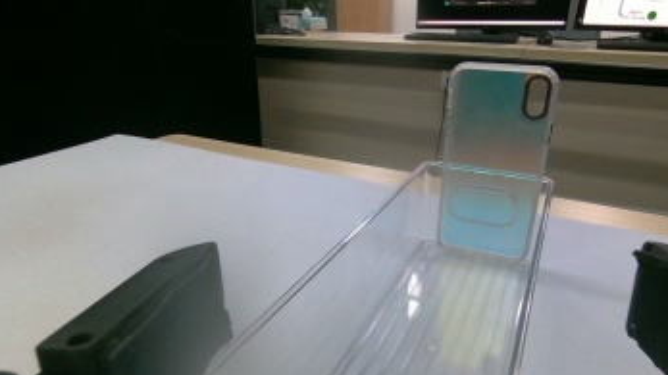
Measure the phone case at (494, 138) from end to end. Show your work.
Real size ≈ 14.2 cm
Edge pixels: (474, 249), (508, 65)
Size in the image = √((508 - 474)² + (249 - 65)²) = 187 px
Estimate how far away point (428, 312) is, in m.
0.283
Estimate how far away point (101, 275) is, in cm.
31.8
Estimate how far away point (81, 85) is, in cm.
96.5
